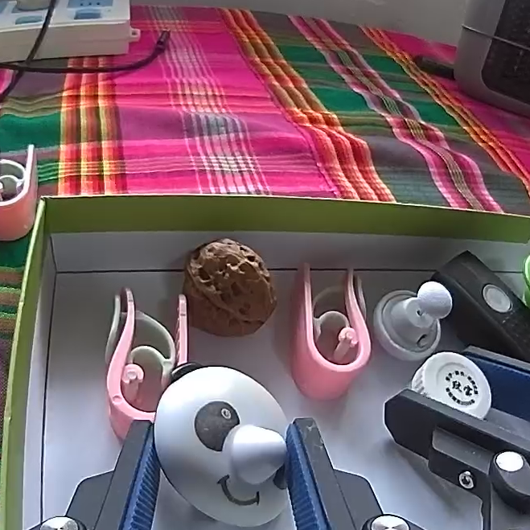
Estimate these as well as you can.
the white panda toy at column 219, row 424 distance from viewpoint ... 11.4cm
required jaw opening for the white panda toy at column 219, row 424 ... 3.0cm
